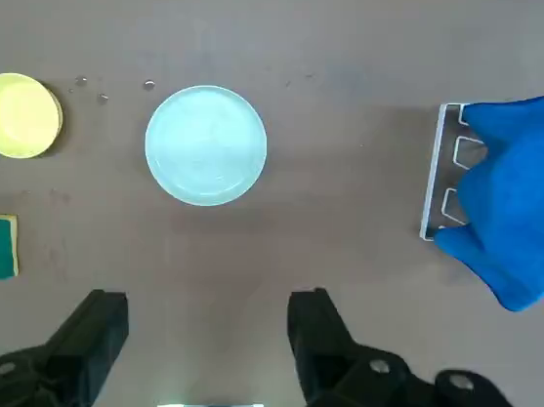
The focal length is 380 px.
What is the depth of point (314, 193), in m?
0.615
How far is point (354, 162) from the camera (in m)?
0.605
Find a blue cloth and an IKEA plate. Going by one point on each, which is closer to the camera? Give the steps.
Blue cloth: pixel (505, 194), depth ≈ 46.4 cm
IKEA plate: pixel (206, 144), depth ≈ 58.7 cm
Depths: 46.4 < 58.7
Closer: blue cloth
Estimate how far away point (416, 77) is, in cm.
57.9
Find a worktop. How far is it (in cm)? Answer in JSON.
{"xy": [329, 27], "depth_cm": 55.9}
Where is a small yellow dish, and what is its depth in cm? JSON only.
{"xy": [17, 115], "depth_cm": 56.4}
